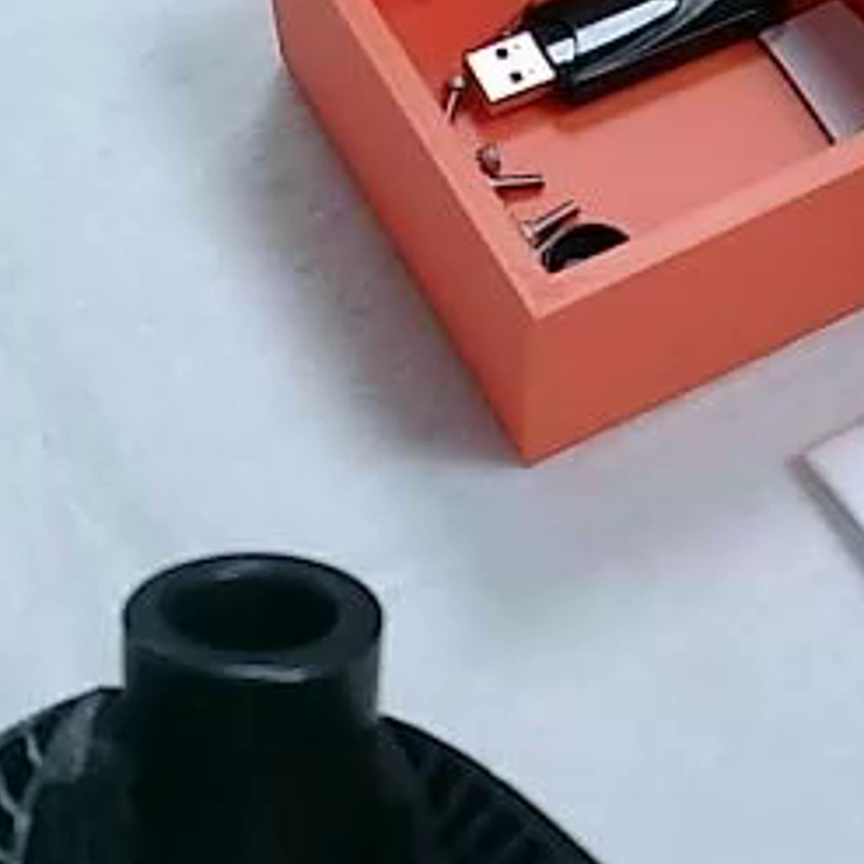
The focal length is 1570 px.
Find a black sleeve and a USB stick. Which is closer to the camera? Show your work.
Black sleeve: at (250, 823), depth ≈ 12.6 cm
USB stick: at (638, 19), depth ≈ 28.2 cm
Depths: 12.6 < 28.2
Closer: black sleeve
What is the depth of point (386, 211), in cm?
27.9
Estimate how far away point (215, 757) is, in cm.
12.4
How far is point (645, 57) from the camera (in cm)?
28.1
